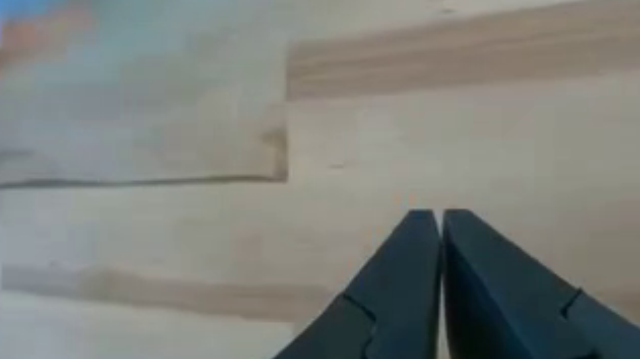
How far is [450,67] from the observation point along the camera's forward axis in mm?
177

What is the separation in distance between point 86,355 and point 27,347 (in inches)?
1.44

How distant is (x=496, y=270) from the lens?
0.081 meters

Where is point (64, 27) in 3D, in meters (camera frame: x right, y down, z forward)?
(-0.101, -0.061, 0.270)

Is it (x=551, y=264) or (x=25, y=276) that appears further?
(x=25, y=276)

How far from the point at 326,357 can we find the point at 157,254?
188mm

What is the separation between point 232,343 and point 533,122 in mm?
121

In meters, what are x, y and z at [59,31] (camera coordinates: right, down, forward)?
(-0.103, -0.060, 0.272)

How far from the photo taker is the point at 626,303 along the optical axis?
153mm

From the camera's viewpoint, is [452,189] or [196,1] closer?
[452,189]

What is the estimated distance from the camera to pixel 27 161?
0.932 ft

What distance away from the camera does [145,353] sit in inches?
9.69

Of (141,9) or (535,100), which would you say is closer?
(535,100)

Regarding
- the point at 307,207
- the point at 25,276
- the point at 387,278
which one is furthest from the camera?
the point at 25,276

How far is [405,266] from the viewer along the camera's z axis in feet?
0.272

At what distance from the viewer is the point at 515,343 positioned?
0.068 meters

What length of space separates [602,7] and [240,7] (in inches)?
4.57

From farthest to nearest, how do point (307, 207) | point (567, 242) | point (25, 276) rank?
point (25, 276)
point (307, 207)
point (567, 242)

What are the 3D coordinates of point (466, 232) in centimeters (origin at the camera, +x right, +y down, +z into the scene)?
(2.1, 0.8, 9.5)

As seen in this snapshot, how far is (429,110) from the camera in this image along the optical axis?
181 millimetres

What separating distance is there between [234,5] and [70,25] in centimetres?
8.5

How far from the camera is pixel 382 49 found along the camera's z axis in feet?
0.619
